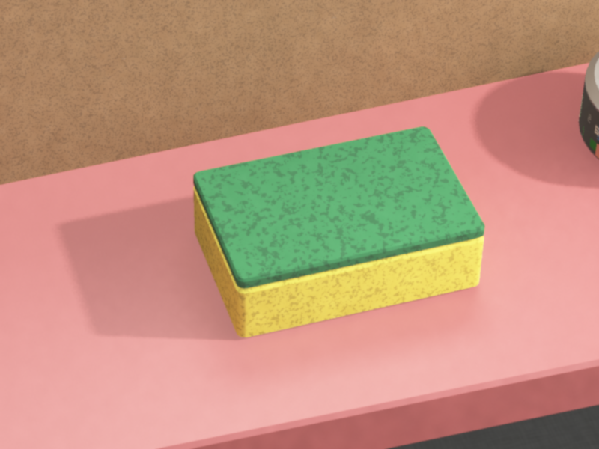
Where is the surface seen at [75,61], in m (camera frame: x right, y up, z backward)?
(-0.102, 0.074, -0.892)

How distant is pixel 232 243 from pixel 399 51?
0.162 metres

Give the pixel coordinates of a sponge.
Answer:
[336,230]

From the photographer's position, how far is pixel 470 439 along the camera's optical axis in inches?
75.67

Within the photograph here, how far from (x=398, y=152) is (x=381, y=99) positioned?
0.084m

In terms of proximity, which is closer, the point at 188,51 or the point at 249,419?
the point at 249,419

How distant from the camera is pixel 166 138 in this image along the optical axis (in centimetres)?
94.0

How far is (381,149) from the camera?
89.2 centimetres

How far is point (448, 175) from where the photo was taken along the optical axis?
0.880 metres

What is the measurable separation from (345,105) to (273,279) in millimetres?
158

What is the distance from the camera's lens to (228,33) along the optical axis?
2.986 ft

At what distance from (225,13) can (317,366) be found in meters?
0.174

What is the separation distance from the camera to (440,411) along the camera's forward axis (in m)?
0.841

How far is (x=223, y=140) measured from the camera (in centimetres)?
95.2

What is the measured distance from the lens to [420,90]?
97.5cm

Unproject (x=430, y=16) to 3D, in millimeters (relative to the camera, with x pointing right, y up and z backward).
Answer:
(63, 101, -945)

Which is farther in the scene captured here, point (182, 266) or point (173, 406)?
point (182, 266)

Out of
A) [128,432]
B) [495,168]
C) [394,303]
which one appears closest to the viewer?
[128,432]
